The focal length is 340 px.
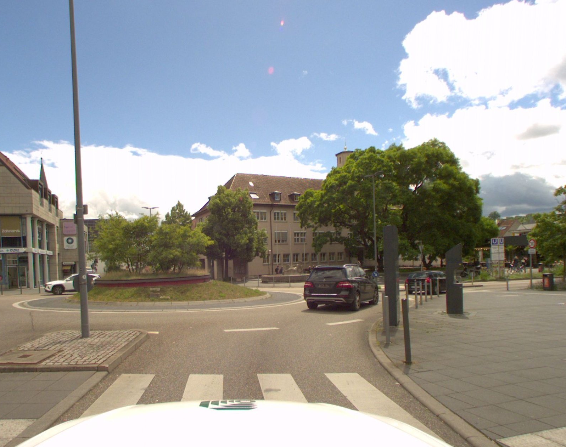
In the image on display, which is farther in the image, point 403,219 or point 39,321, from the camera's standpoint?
point 403,219

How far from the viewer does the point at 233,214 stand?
144 feet

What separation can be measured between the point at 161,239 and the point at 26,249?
821 inches

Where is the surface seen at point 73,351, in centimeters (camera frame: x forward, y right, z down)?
(527, -368, 219)

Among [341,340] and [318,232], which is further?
[318,232]

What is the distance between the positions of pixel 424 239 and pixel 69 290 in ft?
123

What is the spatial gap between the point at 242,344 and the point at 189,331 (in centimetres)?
202

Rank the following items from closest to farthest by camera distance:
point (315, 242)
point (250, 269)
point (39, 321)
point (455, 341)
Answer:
1. point (455, 341)
2. point (39, 321)
3. point (315, 242)
4. point (250, 269)

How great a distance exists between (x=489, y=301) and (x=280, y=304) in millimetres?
8605

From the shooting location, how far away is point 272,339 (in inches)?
289

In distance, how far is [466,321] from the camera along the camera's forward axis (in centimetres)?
991

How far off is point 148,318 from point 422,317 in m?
8.44

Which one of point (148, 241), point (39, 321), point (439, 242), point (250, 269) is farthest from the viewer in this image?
point (250, 269)

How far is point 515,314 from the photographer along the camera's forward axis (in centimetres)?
1146

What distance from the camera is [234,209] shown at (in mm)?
44544

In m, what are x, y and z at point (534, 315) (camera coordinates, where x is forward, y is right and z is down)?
(11.25, 7.18, 2.74)

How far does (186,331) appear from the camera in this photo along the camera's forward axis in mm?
8119

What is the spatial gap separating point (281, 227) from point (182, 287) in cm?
4099

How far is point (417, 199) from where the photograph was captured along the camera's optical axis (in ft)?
147

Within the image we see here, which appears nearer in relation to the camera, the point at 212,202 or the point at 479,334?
the point at 479,334

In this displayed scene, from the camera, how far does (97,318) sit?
1043 centimetres

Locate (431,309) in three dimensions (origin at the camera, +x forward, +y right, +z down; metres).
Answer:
(13.07, 5.14, 3.07)

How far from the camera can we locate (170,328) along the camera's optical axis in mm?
8287
